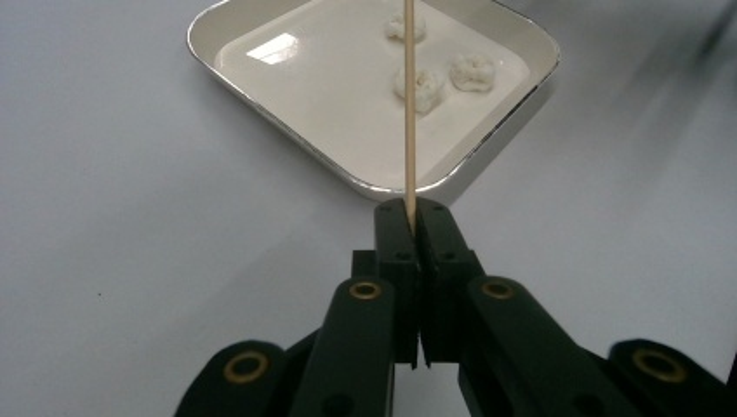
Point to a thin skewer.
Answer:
(409,105)

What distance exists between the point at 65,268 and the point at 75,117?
7.7 centimetres

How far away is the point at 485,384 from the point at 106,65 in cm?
22.4

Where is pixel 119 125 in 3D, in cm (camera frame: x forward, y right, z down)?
(17.1, -11.4, -3.8)

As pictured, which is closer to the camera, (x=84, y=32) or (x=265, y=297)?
(x=265, y=297)

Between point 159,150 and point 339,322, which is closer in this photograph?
point 339,322

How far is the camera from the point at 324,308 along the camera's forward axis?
136mm

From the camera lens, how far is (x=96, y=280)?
5.29 inches

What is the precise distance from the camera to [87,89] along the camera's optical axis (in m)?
0.181

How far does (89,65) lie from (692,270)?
29.6 centimetres

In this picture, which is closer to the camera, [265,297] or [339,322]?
[339,322]

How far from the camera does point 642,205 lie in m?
0.173

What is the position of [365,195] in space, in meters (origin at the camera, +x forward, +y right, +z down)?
(0.152, -0.001, -0.005)

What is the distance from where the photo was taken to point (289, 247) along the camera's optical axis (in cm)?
14.7

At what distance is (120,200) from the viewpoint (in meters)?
0.152

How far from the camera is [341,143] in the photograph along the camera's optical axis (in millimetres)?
174

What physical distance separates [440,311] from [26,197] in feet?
0.557

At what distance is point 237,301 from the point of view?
135mm
